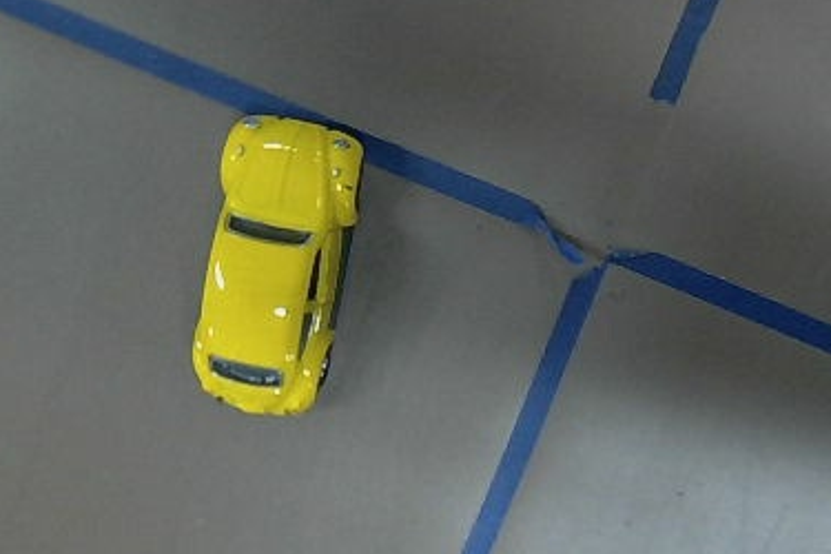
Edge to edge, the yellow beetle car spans 47 millimeters.
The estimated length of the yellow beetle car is 106 millimeters.
